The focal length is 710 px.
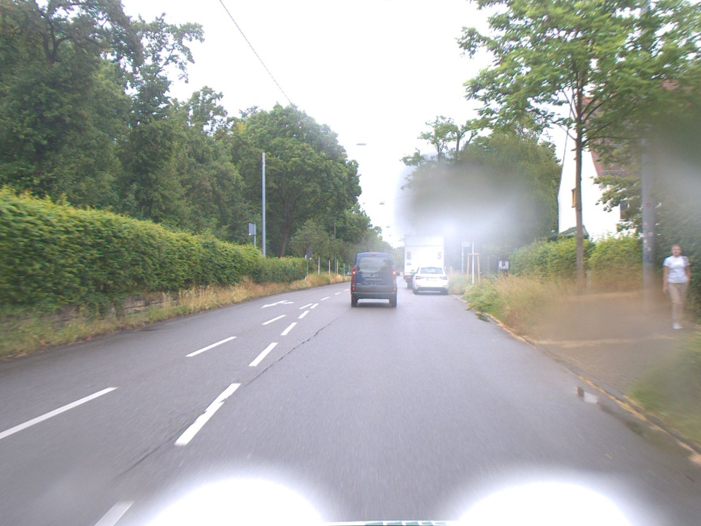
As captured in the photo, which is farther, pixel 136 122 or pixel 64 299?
pixel 136 122

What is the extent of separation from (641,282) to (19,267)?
51.3 ft

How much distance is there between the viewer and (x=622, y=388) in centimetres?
862

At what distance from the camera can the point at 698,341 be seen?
21.3 ft

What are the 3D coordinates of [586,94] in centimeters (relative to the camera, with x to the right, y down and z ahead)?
(479, -327, 1412)

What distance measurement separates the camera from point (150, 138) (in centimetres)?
3903

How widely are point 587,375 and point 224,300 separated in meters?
19.2

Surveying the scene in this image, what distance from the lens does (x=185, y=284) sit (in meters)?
24.8

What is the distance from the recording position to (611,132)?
14.2 meters

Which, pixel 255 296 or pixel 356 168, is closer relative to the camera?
pixel 255 296

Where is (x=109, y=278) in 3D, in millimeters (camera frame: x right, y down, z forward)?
(-5657, 355, 16898)

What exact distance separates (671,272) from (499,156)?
58577 millimetres

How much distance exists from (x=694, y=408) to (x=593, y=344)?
6412 mm

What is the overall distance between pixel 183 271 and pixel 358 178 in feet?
186

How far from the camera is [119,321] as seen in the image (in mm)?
17302

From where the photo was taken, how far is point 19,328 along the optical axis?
1328 centimetres

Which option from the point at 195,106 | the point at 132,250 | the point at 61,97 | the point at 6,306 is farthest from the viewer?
the point at 195,106

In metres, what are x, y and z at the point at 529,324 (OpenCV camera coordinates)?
(3.69, 1.20, 14.42)

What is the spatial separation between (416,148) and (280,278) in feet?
115

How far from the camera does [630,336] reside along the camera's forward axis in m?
13.0

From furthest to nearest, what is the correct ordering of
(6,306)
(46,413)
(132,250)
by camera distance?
(132,250) > (6,306) > (46,413)

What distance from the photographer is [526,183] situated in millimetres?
57484

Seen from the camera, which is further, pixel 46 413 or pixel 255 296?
pixel 255 296
